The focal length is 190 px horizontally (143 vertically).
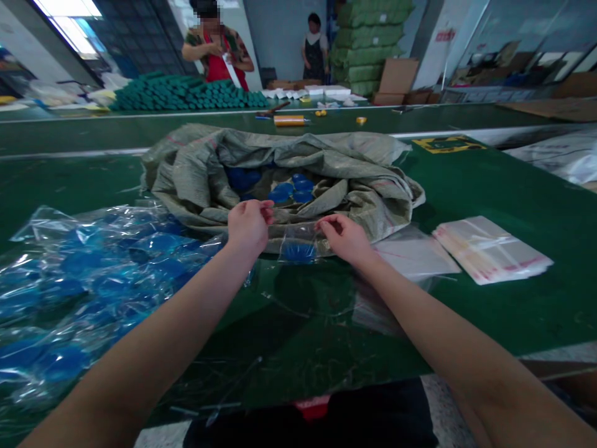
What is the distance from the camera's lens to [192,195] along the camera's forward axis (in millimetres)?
468

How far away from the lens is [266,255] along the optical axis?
16.53 inches

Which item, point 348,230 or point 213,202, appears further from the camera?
point 213,202

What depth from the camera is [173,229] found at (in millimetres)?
472

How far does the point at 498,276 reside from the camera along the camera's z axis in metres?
0.30

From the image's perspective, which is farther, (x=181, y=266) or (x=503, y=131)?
(x=503, y=131)

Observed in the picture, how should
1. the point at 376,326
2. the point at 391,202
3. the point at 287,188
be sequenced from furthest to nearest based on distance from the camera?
the point at 287,188 → the point at 391,202 → the point at 376,326

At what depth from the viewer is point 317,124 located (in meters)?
1.14

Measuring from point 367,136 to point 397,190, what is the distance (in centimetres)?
44.0

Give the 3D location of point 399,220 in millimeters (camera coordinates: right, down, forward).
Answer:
(233, -12, 424)

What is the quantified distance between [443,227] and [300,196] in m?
0.36

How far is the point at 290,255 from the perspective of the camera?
0.39 m

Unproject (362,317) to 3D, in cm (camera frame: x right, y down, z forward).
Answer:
(10.5, 20.1, 30.1)

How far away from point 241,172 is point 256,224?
0.42 metres

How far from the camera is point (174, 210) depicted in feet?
1.50

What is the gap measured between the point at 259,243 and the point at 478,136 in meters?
1.30

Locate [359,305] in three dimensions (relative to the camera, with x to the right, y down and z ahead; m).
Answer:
(0.104, 0.184, 0.318)

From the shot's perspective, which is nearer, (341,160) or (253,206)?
(253,206)

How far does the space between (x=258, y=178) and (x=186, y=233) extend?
302 millimetres

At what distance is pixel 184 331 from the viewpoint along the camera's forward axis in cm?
24.2

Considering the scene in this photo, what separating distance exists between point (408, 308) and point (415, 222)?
300 millimetres

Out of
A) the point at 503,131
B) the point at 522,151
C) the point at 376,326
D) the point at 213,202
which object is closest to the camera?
the point at 376,326

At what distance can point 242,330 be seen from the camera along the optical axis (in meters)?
0.30
